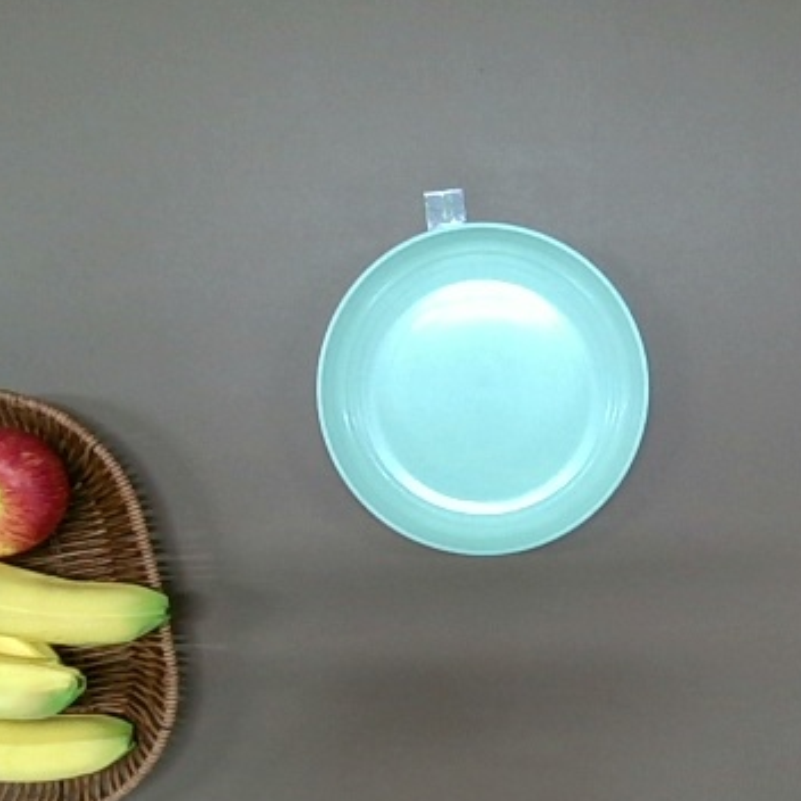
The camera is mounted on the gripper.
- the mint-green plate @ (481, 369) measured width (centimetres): 19.7
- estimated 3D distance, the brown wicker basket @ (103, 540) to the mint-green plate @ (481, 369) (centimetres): 25.8
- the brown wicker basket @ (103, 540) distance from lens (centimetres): 54.9
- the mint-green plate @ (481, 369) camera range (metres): 0.542
